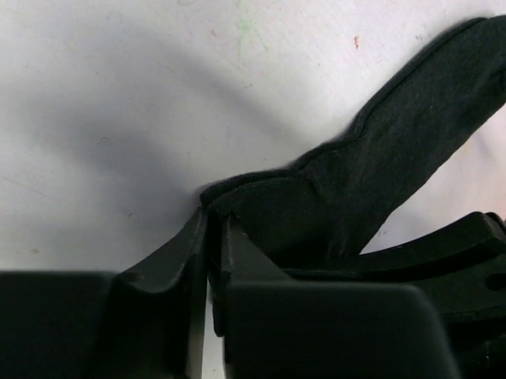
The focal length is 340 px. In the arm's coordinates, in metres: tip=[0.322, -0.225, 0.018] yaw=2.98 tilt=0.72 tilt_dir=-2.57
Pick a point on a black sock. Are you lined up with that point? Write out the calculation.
Black sock: at (377, 164)
Spot straight below the gripper: (209, 208)
Offset right in the picture ~ 0.105 m
Offset up in the picture ~ 0.003 m
Picture right, in the arm's axes = (cos(yaw), sin(yaw)) = (cos(2.98), sin(2.98)) = (-0.987, 0.161)
Picture up, in the arm's axes = (-sin(yaw), cos(yaw)) = (-0.161, -0.987)
Move = offset right * picture right + offset up * picture up = 0.105 * (-0.987, 0.161) + 0.003 * (-0.161, -0.987) = (-0.104, 0.014) m
Goal = tip + move = (0.322, -0.225) + (-0.104, 0.014) = (0.218, -0.211) m
Distance to move = sqrt((-0.104)**2 + 0.014**2) = 0.105 m
Lined up (within 0.02 m)? 0.105 >= 0.02, so no
